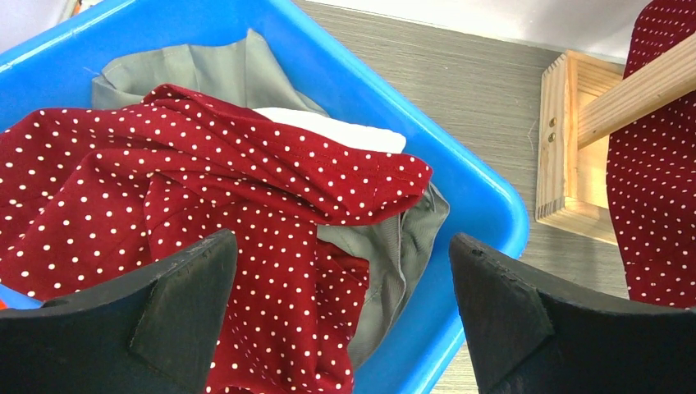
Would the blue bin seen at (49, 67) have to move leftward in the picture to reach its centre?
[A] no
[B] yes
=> [A] no
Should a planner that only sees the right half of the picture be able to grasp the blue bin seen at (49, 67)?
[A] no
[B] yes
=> [A] no
